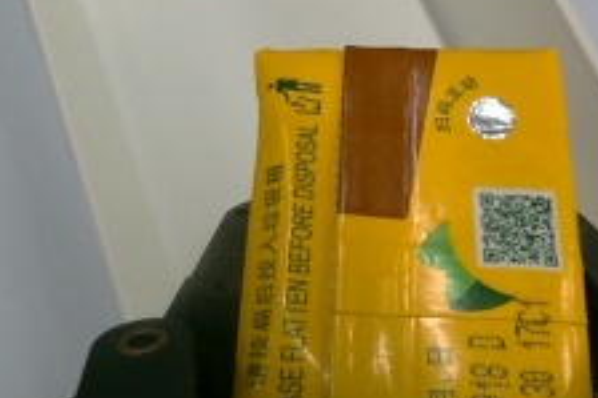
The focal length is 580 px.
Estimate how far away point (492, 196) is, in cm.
7.7
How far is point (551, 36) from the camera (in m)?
0.237
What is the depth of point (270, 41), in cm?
30.4
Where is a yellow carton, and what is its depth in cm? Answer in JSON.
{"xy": [425, 383], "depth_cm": 6.9}
